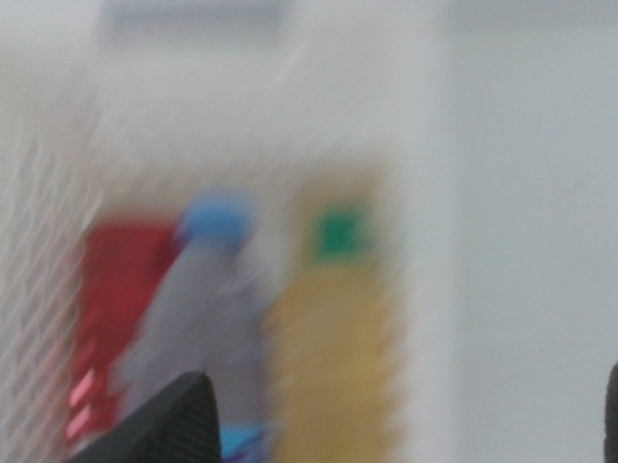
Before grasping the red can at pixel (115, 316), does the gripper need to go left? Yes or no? Yes.
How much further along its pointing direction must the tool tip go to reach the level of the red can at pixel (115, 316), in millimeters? 188 millimeters.
